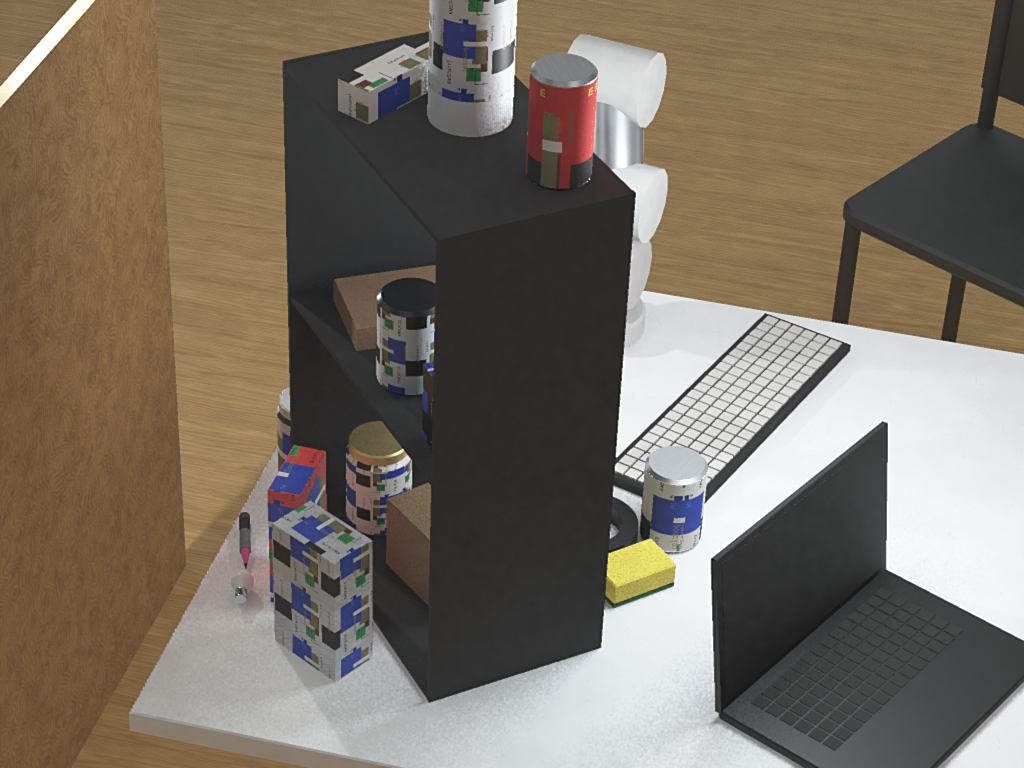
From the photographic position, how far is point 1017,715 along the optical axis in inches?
105.59

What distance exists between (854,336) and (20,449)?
1.116 m

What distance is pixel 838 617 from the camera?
278.7cm

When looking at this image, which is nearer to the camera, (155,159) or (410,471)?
(410,471)

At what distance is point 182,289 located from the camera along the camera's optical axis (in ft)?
14.821

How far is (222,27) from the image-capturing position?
537.0cm

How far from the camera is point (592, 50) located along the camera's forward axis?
3021mm

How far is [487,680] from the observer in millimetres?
2689

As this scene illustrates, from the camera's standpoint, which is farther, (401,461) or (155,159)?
(155,159)

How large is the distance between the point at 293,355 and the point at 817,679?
2.312 feet

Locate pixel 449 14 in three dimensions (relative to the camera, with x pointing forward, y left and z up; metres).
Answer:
(2.402, 0.062, 0.366)

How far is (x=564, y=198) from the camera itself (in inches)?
93.87

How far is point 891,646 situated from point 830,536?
14.6 centimetres

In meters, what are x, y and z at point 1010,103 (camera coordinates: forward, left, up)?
(5.216, -1.073, 0.604)

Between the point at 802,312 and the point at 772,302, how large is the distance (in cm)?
6.2

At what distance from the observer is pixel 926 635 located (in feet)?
9.078

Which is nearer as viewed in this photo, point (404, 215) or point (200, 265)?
point (404, 215)

